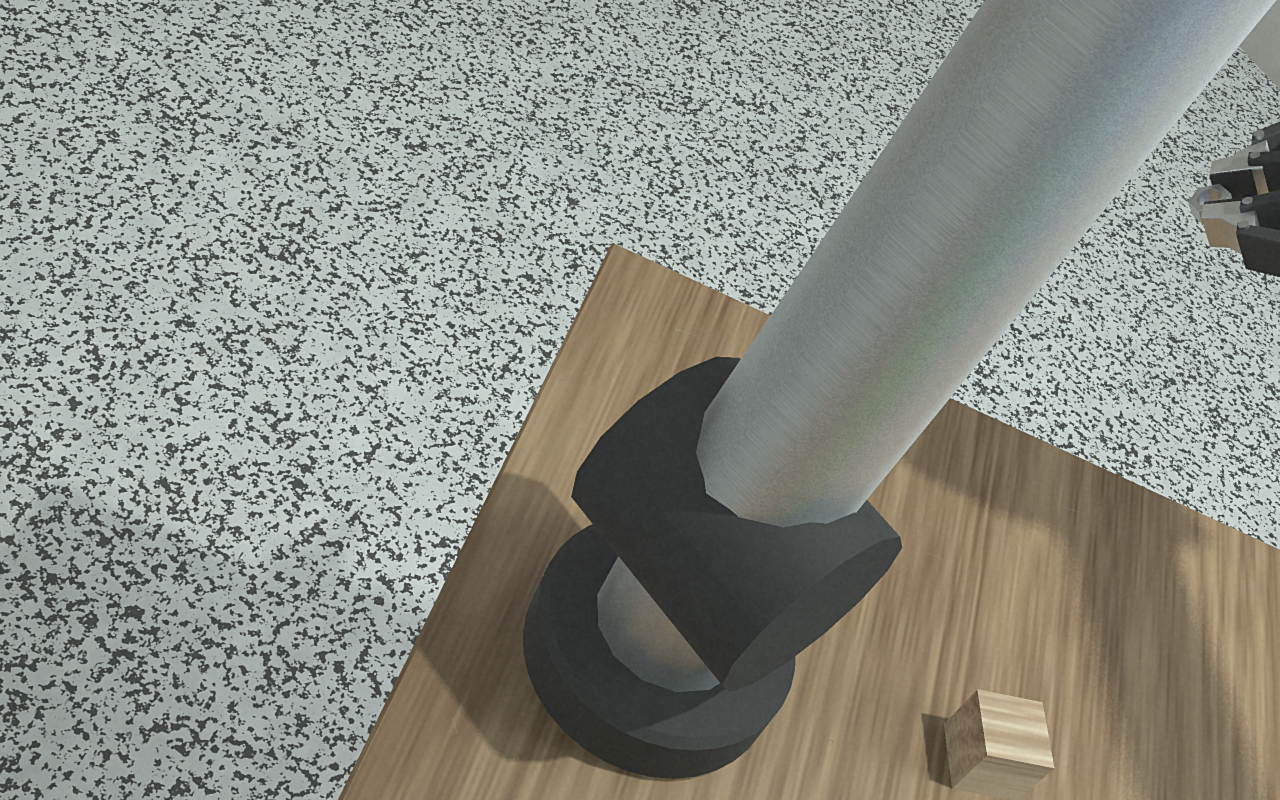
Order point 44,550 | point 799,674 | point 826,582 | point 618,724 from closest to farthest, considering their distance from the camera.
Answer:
point 826,582
point 618,724
point 799,674
point 44,550

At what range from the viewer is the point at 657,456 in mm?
589

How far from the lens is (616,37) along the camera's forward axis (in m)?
2.361

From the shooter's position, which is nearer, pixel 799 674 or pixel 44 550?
pixel 799 674

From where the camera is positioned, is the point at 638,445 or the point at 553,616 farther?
the point at 553,616

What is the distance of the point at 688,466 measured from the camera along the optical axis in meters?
0.584

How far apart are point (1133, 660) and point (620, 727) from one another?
0.319 m

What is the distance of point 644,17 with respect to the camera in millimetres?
2423

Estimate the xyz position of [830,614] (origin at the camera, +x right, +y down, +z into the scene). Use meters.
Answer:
(0.079, 0.089, 0.624)

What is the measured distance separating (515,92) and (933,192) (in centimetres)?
176.8

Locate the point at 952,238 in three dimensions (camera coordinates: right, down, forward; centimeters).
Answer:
(10.1, -5.2, 48.6)

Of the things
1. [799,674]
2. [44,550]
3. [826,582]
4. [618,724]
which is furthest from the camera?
[44,550]

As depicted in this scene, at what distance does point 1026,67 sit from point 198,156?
160.6cm

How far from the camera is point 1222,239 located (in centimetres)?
66.7

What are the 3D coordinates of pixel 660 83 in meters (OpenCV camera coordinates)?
(0.032, -0.491, 2.319)

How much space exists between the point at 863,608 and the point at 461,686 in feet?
0.722

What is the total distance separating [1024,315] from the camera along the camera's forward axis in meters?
2.235

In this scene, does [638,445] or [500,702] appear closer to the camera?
[638,445]

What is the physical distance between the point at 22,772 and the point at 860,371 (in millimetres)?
1077

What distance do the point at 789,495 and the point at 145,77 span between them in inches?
64.10

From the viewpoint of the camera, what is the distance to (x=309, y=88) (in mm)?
2047

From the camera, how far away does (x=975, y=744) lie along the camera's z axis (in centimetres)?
69.9

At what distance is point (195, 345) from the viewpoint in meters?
1.700
